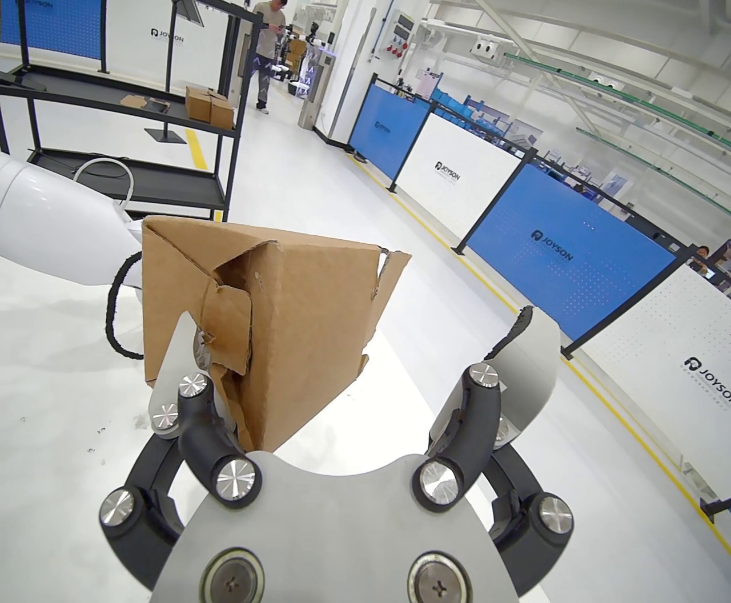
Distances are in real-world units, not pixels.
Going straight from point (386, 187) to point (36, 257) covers 3.5 metres.
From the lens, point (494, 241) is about 2.6 metres away.
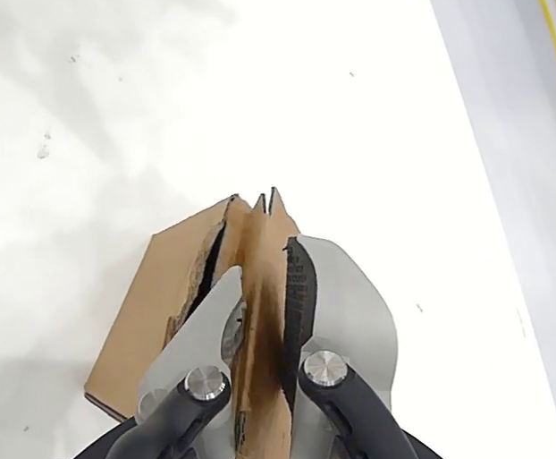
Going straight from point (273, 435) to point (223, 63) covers 0.2 metres.
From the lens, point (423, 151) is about 0.4 metres away.
